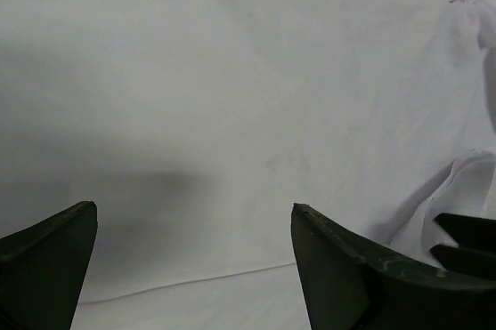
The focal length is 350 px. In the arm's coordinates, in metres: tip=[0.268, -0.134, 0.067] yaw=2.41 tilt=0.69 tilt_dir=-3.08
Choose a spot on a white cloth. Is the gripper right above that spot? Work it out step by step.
White cloth: at (191, 92)
Where the gripper would land: (145, 167)
Offset right in the picture ≈ 0.028 m
Offset up in the picture ≈ 0.038 m
Picture right, in the arm's axes = (cos(yaw), sin(yaw)) = (cos(2.41), sin(2.41)) = (-0.744, 0.668)
Picture up, in the arm's axes = (-sin(yaw), cos(yaw)) = (-0.668, -0.744)
Move = offset right × picture right + offset up × picture up = 0.028 × (-0.744, 0.668) + 0.038 × (-0.668, -0.744) = (-0.046, -0.010) m
Target = tip + move = (0.268, -0.134) + (-0.046, -0.010) = (0.222, -0.144) m
Distance to move = √((-0.046)² + (-0.010)²) = 0.047 m
Lined up (within 0.02 m)? 0.047 ≥ 0.02, so no
